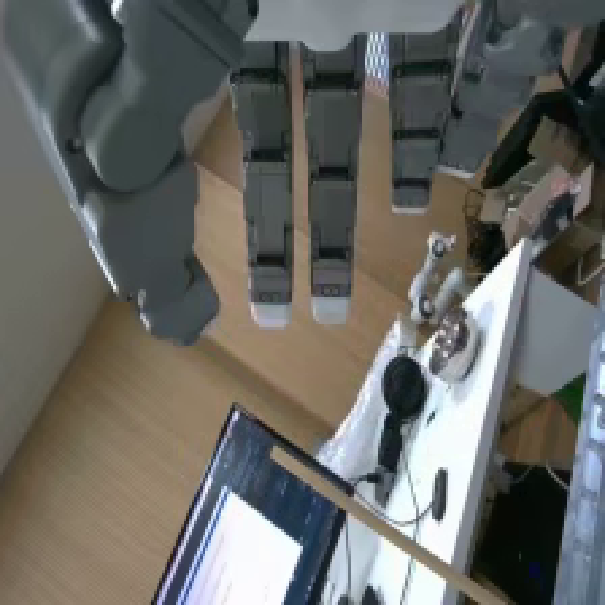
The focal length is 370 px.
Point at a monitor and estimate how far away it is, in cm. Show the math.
Pixel: (244, 528)
Endpoints: (192, 503), (327, 559)
Apparent size = sqrt((327 - 192)**2 + (559 - 503)**2) = 146 px
Physical size ~ 32.2 cm
Distance from the camera = focal length * physical size / apparent size = 370 * 32.2 / 146 = 81.6 cm
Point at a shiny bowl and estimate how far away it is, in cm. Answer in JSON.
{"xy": [455, 347], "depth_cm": 66.4}
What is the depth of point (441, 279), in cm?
292.0
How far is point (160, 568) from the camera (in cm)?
224.1
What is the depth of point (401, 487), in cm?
78.7
